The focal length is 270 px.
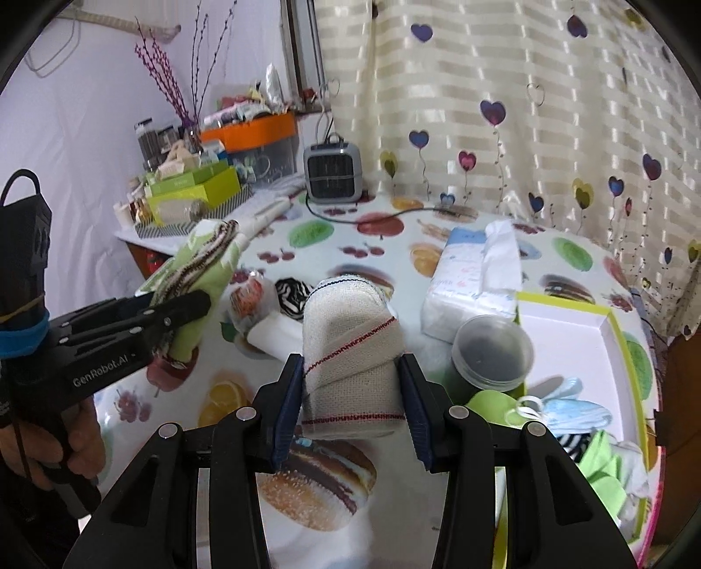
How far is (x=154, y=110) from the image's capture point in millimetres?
685

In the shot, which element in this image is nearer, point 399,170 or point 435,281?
point 435,281

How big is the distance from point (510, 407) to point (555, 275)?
0.971 feet

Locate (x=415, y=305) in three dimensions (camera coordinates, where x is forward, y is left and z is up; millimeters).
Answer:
(311, -78, -14)

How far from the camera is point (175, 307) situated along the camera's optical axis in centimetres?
14.1

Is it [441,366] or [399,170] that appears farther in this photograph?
[399,170]

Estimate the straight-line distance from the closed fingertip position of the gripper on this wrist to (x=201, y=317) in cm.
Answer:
11.0

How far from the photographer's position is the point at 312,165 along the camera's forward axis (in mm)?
509

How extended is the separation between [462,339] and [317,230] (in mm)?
352

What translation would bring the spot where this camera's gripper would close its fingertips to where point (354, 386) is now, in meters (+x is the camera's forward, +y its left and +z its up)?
(-0.027, -0.001, 0.000)

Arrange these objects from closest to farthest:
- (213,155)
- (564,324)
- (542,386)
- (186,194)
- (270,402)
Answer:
(270,402) → (542,386) → (564,324) → (186,194) → (213,155)

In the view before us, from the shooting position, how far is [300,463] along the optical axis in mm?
187

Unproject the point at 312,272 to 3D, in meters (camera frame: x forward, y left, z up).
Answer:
(0.380, 0.052, 0.029)

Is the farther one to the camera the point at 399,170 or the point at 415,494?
the point at 399,170

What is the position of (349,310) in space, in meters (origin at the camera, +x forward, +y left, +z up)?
(0.116, 0.000, -0.007)

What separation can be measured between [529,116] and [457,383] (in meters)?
0.573

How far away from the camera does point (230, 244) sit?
17.4 centimetres

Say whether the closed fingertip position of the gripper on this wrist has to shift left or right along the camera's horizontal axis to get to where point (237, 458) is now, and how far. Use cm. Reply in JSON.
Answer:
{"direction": "left", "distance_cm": 3.1}

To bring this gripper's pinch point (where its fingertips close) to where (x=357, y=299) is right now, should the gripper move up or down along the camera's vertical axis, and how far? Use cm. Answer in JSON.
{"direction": "up", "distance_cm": 3.4}

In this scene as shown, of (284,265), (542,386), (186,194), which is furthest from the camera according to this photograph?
(186,194)

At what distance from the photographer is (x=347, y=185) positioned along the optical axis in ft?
1.729

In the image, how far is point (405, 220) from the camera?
47.8 centimetres

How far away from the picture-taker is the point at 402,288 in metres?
0.336

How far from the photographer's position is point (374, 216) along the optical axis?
19.72 inches

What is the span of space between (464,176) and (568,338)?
458 millimetres

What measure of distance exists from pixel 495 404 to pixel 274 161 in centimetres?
81.6

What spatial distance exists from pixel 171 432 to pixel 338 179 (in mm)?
538
